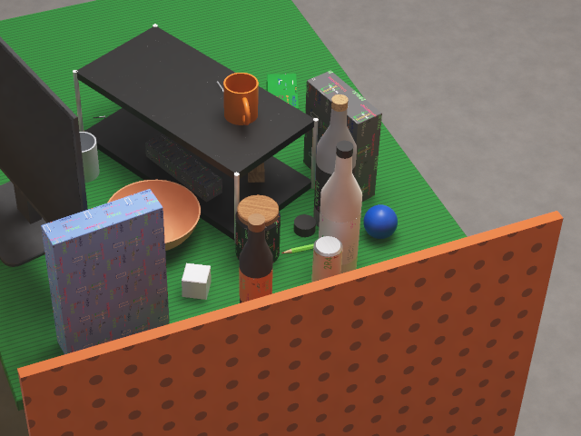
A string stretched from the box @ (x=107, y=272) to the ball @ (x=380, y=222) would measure 2 ft.
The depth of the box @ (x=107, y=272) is 7 ft.
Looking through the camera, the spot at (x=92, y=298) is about 8 ft away.
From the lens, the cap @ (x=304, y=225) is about 9 ft away.
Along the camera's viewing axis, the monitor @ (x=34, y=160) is 8 ft out.
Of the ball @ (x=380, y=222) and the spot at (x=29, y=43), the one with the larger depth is the spot at (x=29, y=43).
